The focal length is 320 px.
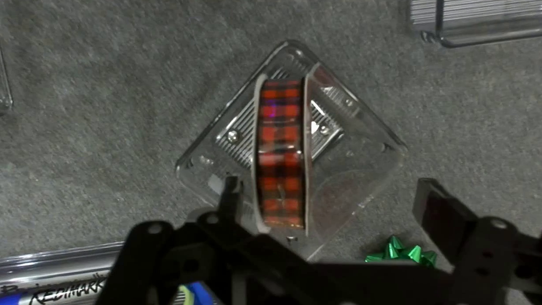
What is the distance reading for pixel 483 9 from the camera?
23.5cm

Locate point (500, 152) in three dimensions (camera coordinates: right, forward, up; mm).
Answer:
(195, 274, 0)

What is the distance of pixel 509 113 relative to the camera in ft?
0.863

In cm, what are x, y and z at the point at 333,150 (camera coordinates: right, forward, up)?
(5.1, 25.9, 0.2)

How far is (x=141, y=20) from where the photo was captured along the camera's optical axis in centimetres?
22.5

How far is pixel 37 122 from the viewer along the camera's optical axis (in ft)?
0.789

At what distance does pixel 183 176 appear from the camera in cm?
25.5

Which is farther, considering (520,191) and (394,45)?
(520,191)

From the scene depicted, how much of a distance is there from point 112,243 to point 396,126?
25.5 centimetres

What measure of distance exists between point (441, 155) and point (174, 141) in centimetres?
22.0

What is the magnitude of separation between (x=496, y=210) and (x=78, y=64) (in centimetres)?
36.4

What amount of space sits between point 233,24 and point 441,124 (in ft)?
0.598

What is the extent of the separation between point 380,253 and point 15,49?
1.074ft

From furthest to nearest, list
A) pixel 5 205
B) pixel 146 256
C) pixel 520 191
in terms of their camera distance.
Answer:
1. pixel 520 191
2. pixel 5 205
3. pixel 146 256

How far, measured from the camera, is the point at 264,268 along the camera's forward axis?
84mm

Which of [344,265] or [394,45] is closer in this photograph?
[344,265]

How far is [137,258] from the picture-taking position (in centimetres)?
9.3

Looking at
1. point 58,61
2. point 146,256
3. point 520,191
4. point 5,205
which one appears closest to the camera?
point 146,256

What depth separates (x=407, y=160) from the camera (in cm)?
27.0

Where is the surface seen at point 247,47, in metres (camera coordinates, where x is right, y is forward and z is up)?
(-0.017, 0.235, 0.076)

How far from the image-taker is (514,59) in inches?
9.87

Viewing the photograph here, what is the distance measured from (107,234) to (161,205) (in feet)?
0.177
